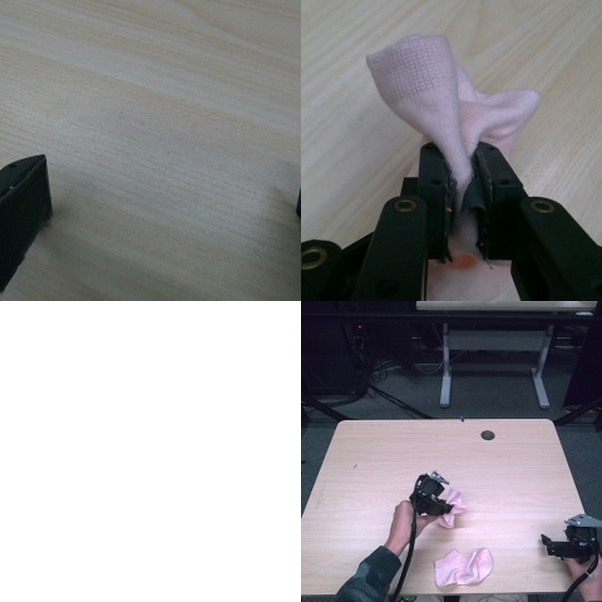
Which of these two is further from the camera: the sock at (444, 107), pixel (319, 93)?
pixel (319, 93)
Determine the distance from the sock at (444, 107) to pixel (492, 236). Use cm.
4.4
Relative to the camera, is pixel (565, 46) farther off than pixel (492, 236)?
Yes
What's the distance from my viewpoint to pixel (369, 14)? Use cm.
17.9
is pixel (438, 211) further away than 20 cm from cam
No
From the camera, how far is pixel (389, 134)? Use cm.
15.8
